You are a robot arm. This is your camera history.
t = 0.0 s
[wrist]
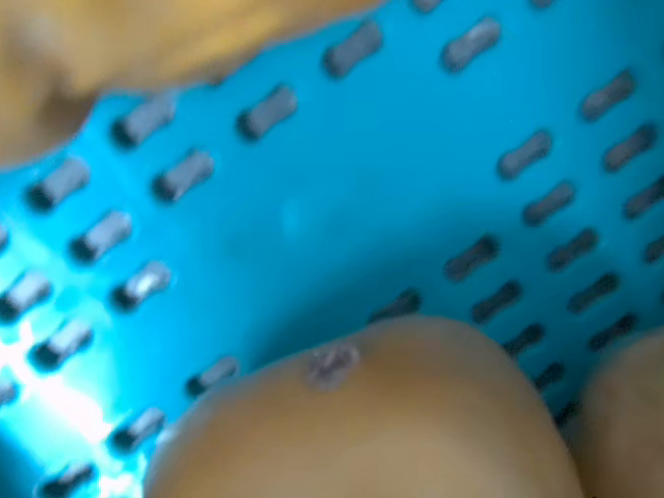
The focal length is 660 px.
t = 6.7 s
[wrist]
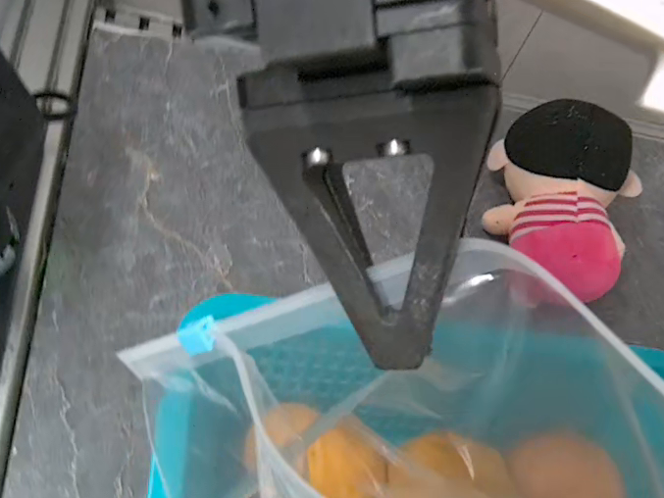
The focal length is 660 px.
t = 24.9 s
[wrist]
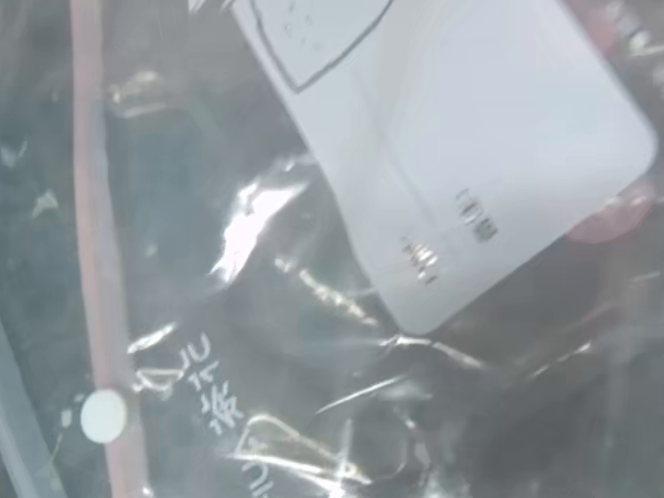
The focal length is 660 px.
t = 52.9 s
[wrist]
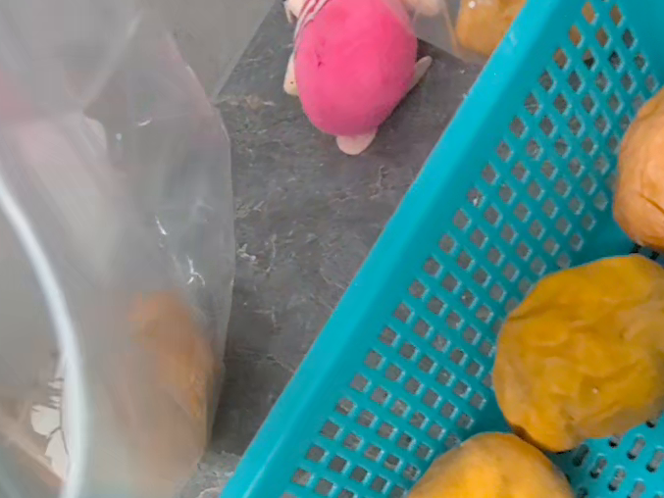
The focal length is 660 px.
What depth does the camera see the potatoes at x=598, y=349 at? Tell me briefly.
Maybe 9.5 inches.
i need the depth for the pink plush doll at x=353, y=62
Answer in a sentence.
The camera is 15.5 inches from the pink plush doll at x=353, y=62.
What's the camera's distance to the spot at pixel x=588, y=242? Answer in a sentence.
I'd say 12.1 inches.
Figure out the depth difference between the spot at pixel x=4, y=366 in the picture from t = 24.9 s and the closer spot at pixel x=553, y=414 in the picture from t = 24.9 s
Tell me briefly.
About 1.6 inches further away.
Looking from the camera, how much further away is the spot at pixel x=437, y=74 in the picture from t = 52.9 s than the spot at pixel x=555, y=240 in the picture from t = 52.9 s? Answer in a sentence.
I'd say 4.9 inches.
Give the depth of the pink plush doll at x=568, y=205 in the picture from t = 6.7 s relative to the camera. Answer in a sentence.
I'd estimate 21.7 inches.
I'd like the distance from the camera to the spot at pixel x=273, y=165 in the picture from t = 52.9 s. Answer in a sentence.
I'd estimate 19.1 inches.
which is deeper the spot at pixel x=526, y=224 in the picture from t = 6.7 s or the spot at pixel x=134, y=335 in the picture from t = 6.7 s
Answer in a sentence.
The farther one is the spot at pixel x=526, y=224 in the picture from t = 6.7 s.
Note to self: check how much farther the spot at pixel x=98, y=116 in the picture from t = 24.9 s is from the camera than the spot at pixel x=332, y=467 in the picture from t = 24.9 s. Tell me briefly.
1.8 inches.
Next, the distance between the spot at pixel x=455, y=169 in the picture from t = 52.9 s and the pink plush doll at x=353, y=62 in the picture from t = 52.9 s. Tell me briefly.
Somewhere around 6.1 inches.
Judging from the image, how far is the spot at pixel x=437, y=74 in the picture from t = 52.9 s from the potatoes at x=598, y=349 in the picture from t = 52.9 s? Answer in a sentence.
I'd say 9.1 inches.
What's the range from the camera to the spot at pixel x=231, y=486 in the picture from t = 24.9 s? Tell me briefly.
Close to 7.8 inches.
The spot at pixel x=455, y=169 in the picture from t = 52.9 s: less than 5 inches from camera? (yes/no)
no
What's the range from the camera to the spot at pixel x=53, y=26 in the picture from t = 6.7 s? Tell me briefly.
About 23.3 inches from the camera.
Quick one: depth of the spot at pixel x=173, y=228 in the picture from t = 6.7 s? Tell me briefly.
20.3 inches from the camera.
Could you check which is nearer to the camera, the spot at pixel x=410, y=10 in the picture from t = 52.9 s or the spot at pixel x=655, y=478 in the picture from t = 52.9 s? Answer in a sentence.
I'd say the spot at pixel x=655, y=478 in the picture from t = 52.9 s.
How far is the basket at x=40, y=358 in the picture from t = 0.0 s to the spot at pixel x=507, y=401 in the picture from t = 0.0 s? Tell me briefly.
Around 2.8 inches.
